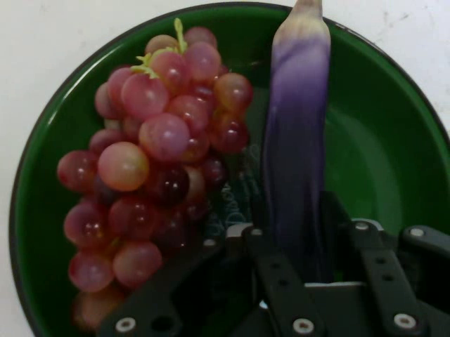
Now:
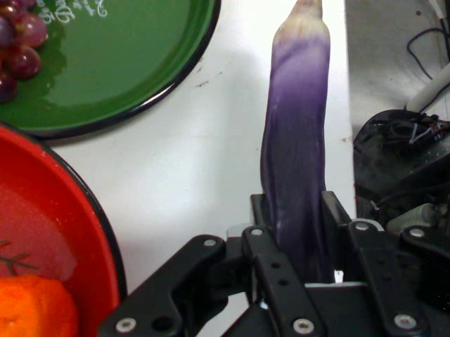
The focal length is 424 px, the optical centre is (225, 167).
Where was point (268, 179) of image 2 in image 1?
moved
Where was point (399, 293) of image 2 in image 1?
on the gripper
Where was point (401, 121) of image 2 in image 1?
out of view
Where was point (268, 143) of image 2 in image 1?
moved
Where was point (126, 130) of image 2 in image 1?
out of view
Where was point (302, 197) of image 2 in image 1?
moved
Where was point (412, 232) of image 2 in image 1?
on the gripper
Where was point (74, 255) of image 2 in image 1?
out of view
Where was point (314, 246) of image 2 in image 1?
moved
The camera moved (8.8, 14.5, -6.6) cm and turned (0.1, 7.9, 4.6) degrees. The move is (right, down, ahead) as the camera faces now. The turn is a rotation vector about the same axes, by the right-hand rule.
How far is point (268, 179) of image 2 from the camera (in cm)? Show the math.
In image 1: it moved, so can't triangulate
Depth by eye ≈ 18.9 cm
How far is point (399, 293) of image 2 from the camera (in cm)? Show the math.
In image 1: it moves with the camera, so can't triangulate
Depth by eye ≈ 10.3 cm
